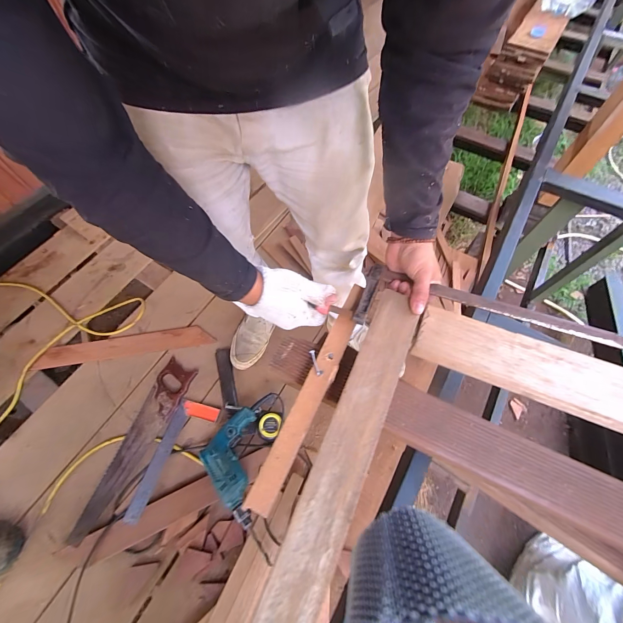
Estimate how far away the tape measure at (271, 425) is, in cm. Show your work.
Opposite edges: (269, 411), (269, 442)
True size ≈ 8.5 cm
Apparent size = 442 - 411 = 31 px
Focal length ≈ 290 px
Distance from the camera = focal length · true size / apparent size = 290 · 8.5 / 31 = 79.5 cm
